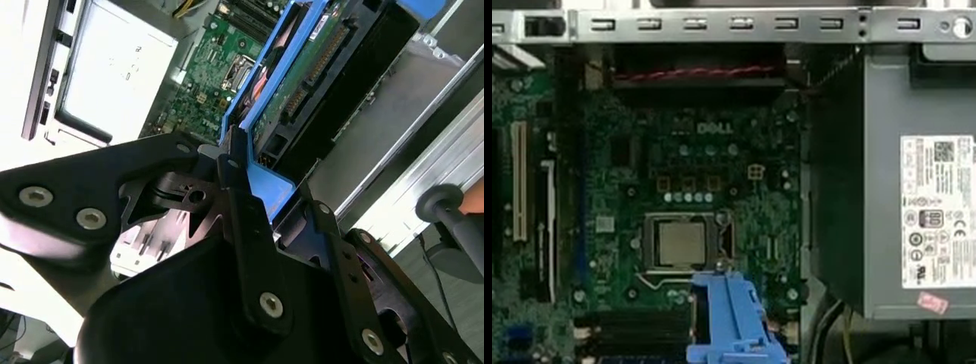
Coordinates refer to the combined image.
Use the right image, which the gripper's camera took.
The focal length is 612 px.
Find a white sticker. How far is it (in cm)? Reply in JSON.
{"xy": [939, 196], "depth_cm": 30.8}
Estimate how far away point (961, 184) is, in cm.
30.8
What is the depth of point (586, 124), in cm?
44.7
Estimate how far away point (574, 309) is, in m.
0.448
